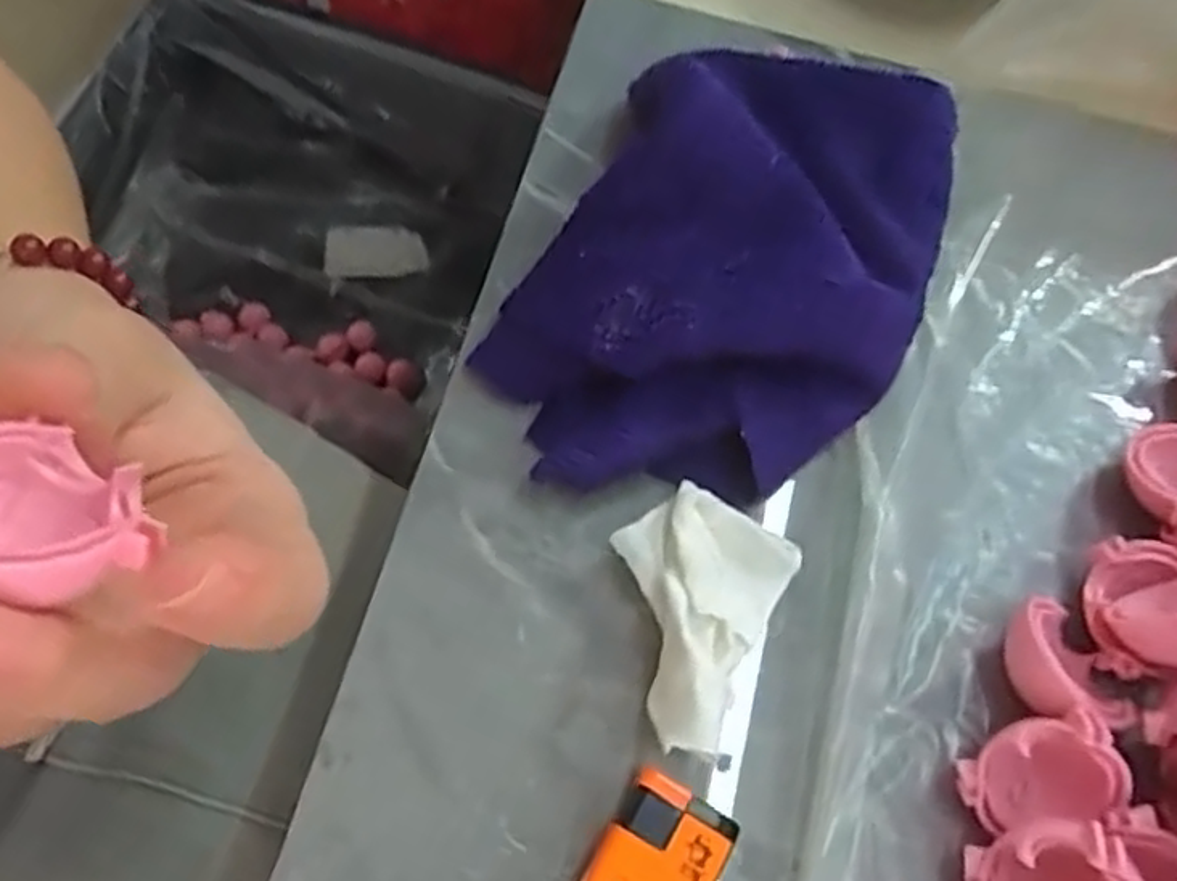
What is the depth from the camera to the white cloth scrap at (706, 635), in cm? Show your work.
Edge pixels: (757, 523), (660, 744)
Real size across the view ≈ 5.2 cm
Size in pixels = √((757 - 660)² + (744 - 523)²) = 241 px
Focal length ≈ 960 px
Distance from the camera = focal length · real size / size in pixels = 960 · 5.2 / 241 = 20.7 cm
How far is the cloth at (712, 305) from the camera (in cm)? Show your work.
Edge pixels: (468, 355), (905, 355)
Real size across the view ≈ 10.6 cm
Size in pixels = 905 - 468 = 437 px
Distance from the camera = focal length · real size / size in pixels = 960 · 10.6 / 437 = 23.3 cm
